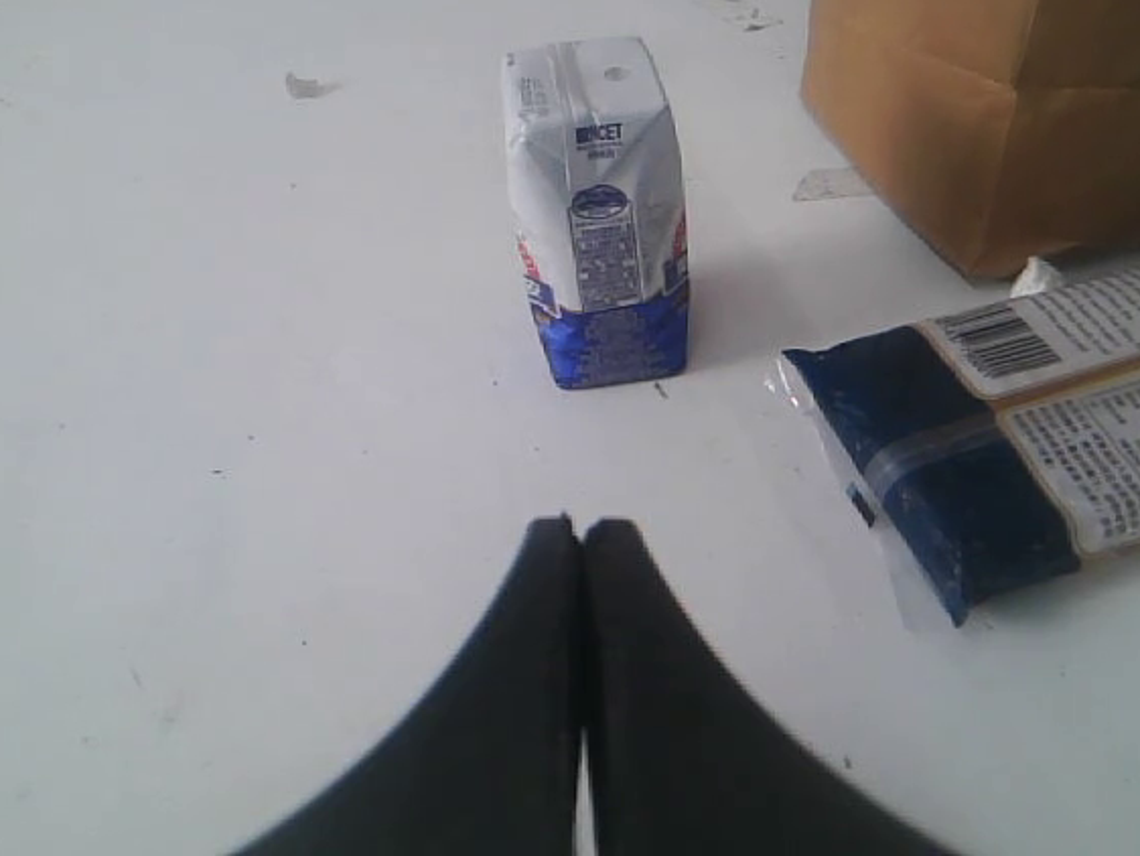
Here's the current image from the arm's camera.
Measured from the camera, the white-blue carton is 283 mm away.
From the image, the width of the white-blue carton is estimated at 50 mm.
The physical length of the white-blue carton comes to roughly 108 mm.
